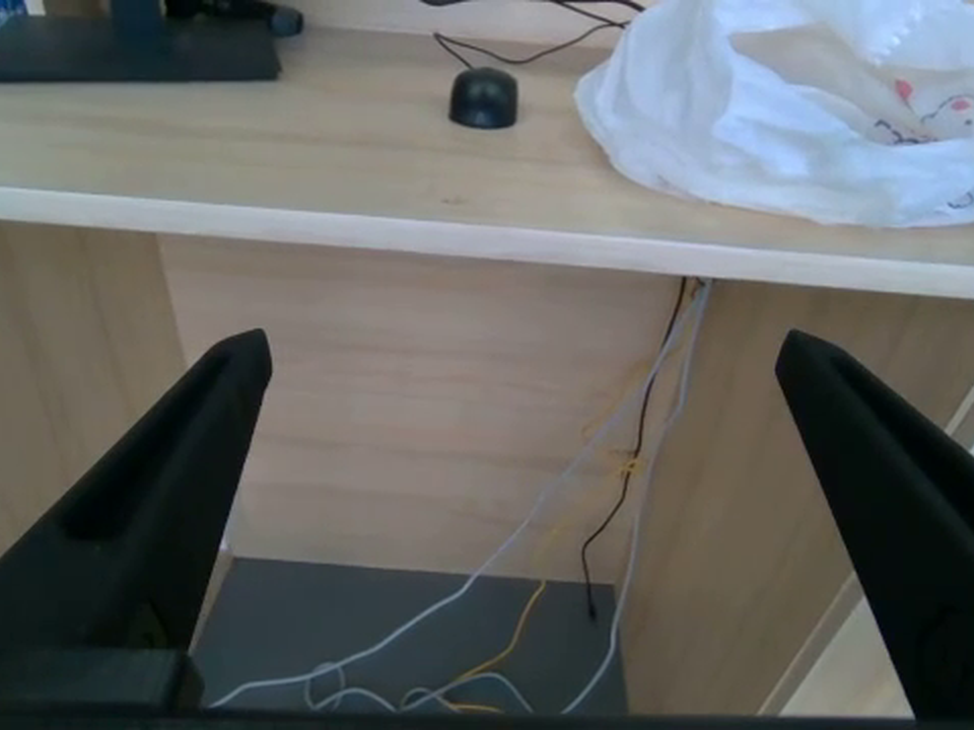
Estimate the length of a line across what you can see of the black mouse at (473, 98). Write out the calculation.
True size: about 5.0 cm
Endpoints: (451, 98), (516, 98)
Size in the image = 516 - 451 = 65 px
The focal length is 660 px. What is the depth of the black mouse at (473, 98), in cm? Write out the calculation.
Distance from the camera = focal length * true size / size in the image = 660 * 5.0 / 65 = 50.8 cm
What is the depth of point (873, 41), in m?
0.497
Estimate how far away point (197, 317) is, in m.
1.025
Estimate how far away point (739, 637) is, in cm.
78.2
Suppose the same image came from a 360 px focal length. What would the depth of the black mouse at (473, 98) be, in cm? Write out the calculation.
Distance from the camera = focal length * true size / size in the image = 360 * 5.0 / 65 = 27.7 cm
